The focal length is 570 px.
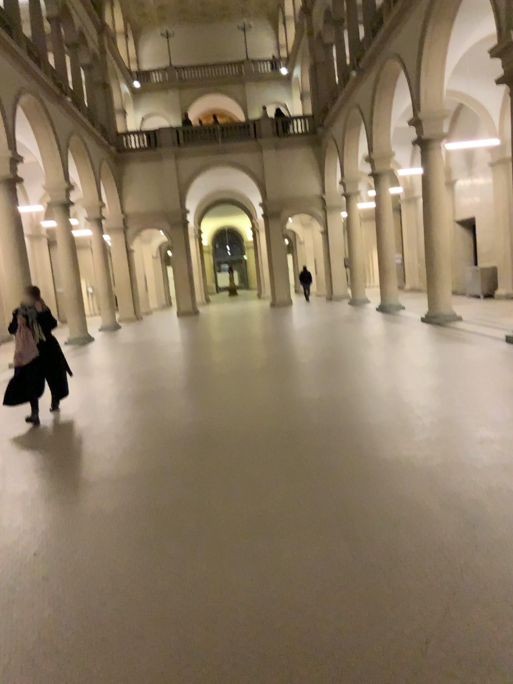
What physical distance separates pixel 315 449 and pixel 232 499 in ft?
3.85

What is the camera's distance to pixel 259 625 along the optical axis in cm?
257

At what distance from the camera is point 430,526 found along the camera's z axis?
11.1 feet

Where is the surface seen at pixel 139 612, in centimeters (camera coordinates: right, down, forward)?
(-57, 135, 277)

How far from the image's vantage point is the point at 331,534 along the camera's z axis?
338 cm

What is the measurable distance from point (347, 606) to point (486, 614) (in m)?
0.61

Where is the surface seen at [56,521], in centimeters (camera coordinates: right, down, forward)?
(-139, 130, 397)

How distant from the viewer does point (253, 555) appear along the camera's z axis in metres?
3.21

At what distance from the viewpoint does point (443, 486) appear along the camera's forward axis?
3.93 metres

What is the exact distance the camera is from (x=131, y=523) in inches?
149

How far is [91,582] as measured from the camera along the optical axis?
122 inches

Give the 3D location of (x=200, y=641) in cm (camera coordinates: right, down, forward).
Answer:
(-24, 135, 250)

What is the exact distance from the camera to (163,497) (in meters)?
4.22

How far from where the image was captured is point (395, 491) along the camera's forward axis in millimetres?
3906
